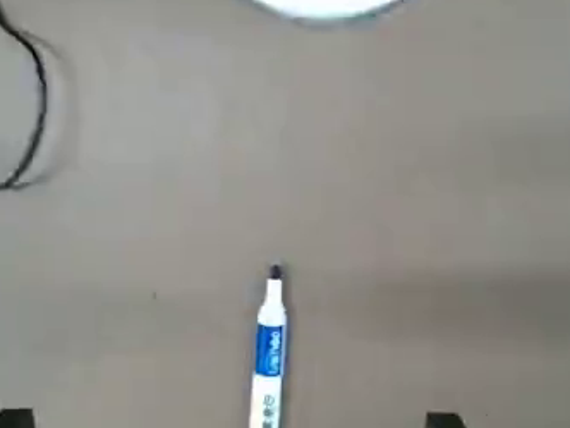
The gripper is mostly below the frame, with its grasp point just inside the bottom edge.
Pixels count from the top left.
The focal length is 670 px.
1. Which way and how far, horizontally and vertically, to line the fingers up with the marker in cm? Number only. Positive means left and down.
[-0.2, +8.9]
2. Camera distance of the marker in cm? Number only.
35.3
